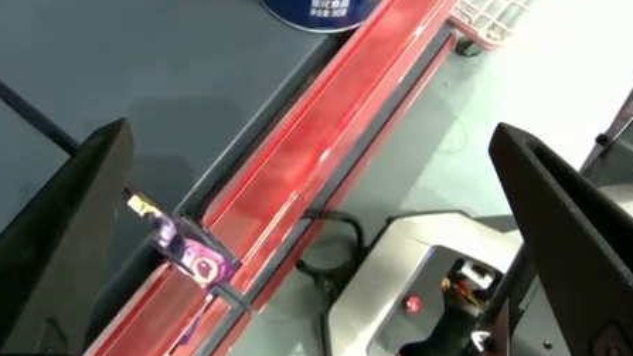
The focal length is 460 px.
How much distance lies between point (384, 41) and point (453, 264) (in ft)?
2.62

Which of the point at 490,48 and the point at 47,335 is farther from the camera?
the point at 490,48

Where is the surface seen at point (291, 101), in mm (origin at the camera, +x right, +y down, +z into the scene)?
(-12, -34, 208)

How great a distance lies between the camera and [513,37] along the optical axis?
1.36 metres

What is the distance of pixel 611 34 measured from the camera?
55.90 inches

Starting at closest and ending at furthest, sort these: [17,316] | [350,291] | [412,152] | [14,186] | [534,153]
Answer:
[17,316]
[534,153]
[14,186]
[350,291]
[412,152]

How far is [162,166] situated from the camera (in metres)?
0.19

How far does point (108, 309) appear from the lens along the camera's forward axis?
17.4 cm

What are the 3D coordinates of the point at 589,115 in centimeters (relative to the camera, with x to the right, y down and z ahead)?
(74.7, -17.3, 133.6)

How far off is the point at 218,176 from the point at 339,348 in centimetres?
76.6

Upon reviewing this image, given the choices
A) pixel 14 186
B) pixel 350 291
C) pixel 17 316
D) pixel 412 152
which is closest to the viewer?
pixel 17 316

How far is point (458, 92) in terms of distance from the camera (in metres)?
1.28

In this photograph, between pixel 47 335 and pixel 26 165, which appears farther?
pixel 26 165

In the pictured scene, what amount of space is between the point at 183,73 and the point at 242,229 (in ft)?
0.24

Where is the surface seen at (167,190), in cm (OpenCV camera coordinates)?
(-6.0, 0.5, 18.5)

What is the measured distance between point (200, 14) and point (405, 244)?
798 millimetres

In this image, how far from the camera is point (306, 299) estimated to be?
1074 mm

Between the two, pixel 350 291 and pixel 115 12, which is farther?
pixel 350 291

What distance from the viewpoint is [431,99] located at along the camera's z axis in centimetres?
126.3

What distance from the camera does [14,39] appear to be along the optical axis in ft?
0.65

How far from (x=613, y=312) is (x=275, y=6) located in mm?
175

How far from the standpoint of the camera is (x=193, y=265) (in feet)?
0.60

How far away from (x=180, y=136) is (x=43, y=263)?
12.1 cm
